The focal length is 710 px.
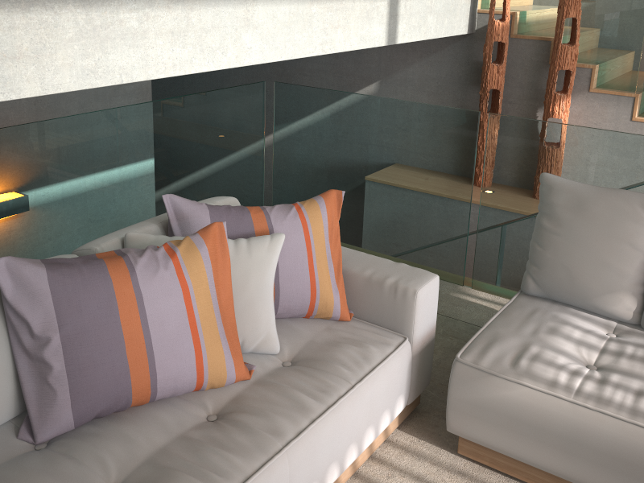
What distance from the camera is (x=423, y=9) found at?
4717 mm

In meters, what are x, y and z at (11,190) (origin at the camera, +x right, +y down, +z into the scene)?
(-1.33, -0.22, 3.03)

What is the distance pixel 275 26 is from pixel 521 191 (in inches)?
58.9

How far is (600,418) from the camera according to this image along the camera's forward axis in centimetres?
226

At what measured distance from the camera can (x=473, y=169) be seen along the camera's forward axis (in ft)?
12.2

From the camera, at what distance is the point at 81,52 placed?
8.33 ft

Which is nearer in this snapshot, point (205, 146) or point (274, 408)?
point (274, 408)

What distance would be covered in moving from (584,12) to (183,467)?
4.57m

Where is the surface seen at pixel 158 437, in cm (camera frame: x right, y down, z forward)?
(-45, 54, 203)

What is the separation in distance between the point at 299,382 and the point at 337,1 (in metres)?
2.35

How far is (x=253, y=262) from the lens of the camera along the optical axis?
243 cm

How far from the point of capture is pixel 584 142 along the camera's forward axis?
3.37 meters

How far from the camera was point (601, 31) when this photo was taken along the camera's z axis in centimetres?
512

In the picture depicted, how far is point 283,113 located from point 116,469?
9.09 ft

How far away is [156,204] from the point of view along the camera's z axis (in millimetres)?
3775

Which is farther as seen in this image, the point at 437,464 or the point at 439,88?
the point at 439,88

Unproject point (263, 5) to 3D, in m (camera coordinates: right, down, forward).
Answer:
(-0.28, -1.13, 3.32)

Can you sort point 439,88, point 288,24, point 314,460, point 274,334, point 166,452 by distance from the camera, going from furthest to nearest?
point 439,88 → point 288,24 → point 274,334 → point 314,460 → point 166,452

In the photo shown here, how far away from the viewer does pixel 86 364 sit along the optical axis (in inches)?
78.7

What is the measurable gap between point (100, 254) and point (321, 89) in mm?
2268

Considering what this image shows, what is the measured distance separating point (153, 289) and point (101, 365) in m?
0.25

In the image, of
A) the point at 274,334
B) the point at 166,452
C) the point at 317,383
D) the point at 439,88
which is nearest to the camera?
the point at 166,452
